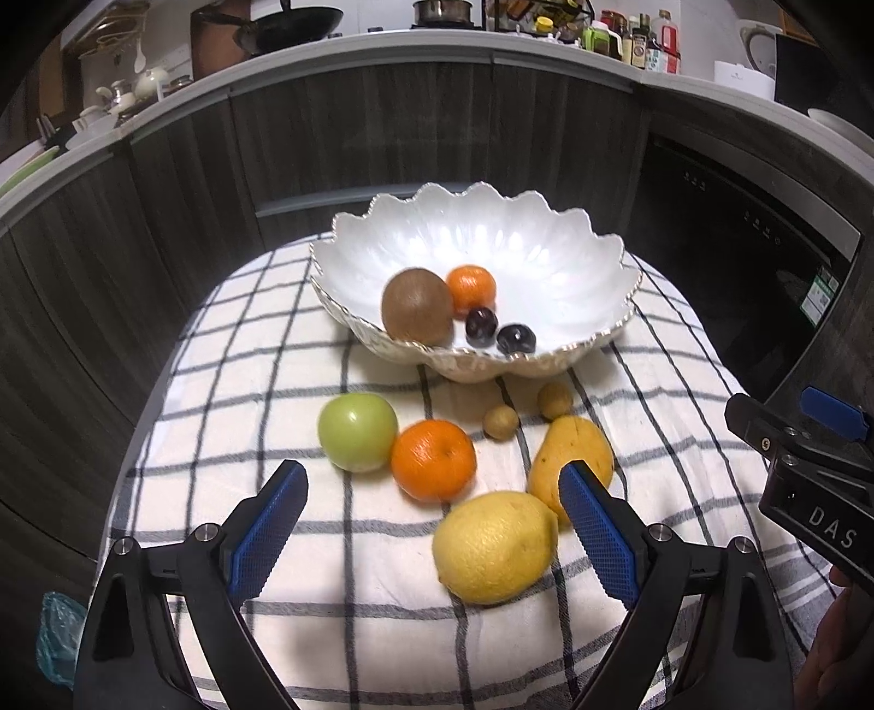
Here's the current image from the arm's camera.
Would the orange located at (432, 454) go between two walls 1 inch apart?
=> no
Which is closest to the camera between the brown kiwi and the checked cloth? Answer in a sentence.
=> Comparing the brown kiwi and the checked cloth, the smaller distance from the camera belongs to the checked cloth.
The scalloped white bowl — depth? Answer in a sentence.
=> The depth of the scalloped white bowl is 12.6 inches.
